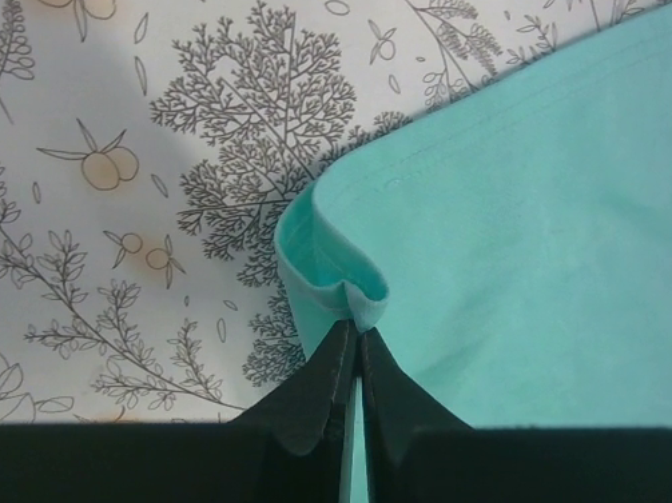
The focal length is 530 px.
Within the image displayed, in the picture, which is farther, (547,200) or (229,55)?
(547,200)

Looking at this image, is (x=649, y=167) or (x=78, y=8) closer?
(x=78, y=8)

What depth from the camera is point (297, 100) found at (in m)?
0.16

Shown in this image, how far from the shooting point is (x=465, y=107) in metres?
0.18

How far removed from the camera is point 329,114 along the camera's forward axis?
16.7 cm

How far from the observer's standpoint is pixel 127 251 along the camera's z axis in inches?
6.33

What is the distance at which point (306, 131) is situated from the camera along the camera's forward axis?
166 mm

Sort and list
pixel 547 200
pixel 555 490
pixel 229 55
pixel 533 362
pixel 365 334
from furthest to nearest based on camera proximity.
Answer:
pixel 533 362 → pixel 547 200 → pixel 229 55 → pixel 365 334 → pixel 555 490

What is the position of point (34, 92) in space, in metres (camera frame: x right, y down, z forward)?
(-0.078, -0.041, 0.140)

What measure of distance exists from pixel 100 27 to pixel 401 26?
0.09m

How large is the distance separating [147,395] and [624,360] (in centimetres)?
22.4

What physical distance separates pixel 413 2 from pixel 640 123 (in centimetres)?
11.2

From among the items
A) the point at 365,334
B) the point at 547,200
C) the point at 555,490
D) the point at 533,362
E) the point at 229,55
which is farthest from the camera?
the point at 533,362

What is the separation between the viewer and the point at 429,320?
0.678 ft

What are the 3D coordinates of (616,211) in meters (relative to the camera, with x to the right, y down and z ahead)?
(0.121, -0.017, 0.220)

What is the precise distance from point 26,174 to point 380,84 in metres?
0.11

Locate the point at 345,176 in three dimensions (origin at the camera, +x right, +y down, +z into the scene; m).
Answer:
(0.003, -0.024, 0.173)

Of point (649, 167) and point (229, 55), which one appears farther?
point (649, 167)

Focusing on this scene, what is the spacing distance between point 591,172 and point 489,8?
8.0 centimetres

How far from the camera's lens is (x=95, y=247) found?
0.16 meters

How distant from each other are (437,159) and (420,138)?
1.1 cm

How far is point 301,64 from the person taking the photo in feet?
0.52

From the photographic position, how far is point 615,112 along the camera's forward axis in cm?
20.2
